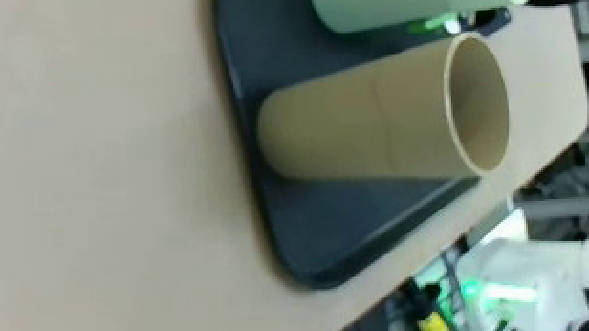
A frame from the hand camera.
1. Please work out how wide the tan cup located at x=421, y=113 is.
7.0 centimetres
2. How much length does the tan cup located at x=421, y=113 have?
16.7 centimetres
